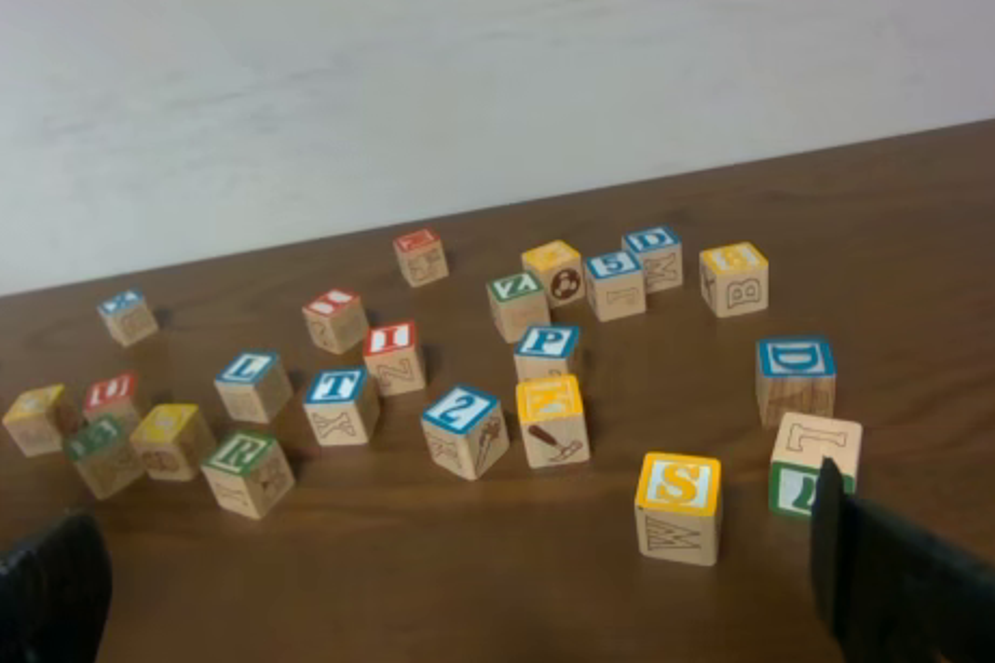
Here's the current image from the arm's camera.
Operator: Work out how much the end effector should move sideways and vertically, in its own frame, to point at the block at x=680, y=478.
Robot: 9.0 cm to the right, then 10.3 cm down.
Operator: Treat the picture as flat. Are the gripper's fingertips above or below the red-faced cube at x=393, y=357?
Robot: Below.
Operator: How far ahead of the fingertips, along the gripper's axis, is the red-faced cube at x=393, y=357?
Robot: 28.4 cm.
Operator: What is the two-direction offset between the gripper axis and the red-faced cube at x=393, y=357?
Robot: 3.5 cm to the left, then 11.8 cm down.
